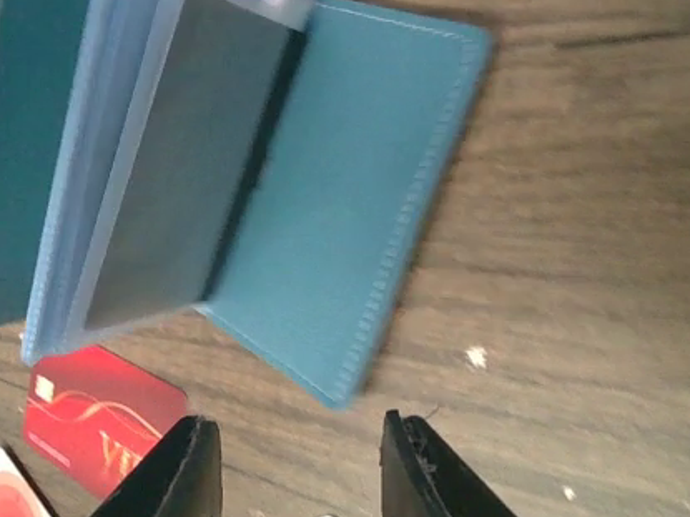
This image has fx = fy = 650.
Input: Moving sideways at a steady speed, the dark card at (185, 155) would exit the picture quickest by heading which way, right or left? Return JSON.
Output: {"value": "left"}
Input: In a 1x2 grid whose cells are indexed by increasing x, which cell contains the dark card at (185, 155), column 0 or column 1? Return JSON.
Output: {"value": "column 0"}
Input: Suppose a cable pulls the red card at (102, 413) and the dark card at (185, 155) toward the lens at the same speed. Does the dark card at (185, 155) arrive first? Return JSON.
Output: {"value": "yes"}
